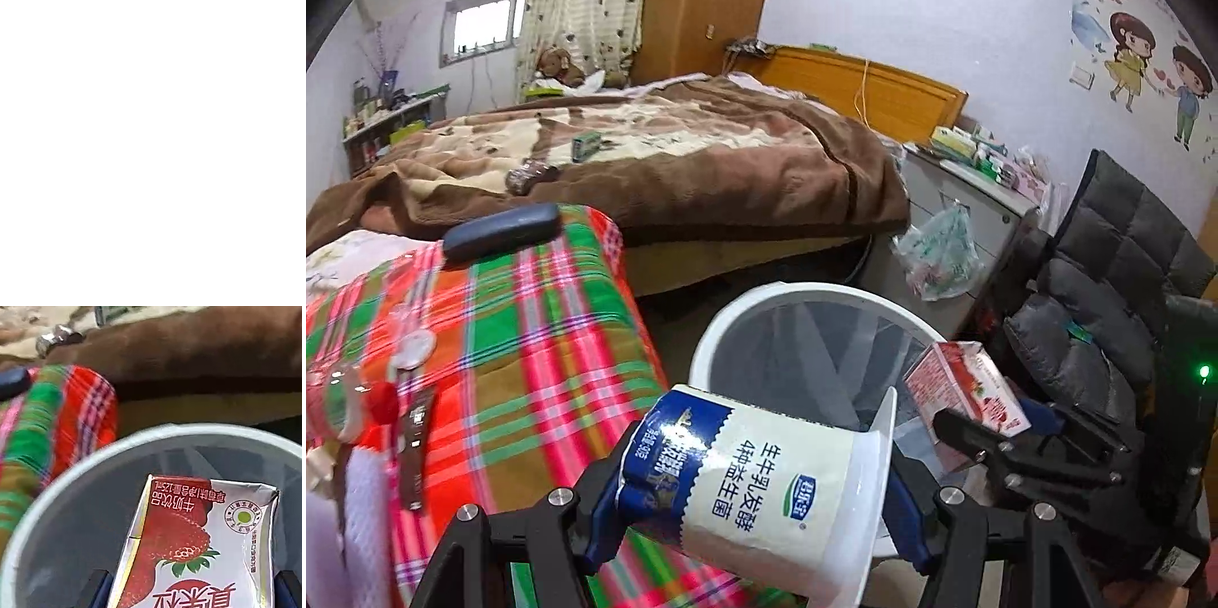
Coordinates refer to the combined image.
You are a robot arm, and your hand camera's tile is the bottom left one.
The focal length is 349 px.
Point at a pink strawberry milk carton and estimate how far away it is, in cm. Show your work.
Position in the image: (198, 576)
Edges: (115, 574), (274, 588)
Apparent size = sqrt((274 - 115)**2 + (588 - 574)**2) = 160 px
True size ~ 4.9 cm
Depth = focal length * true size / apparent size = 349 * 4.9 / 160 = 10.7 cm
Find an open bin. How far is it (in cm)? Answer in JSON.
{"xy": [40, 509], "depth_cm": 24.1}
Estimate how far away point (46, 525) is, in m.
0.239
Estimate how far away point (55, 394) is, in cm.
41.1
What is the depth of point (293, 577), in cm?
10.4
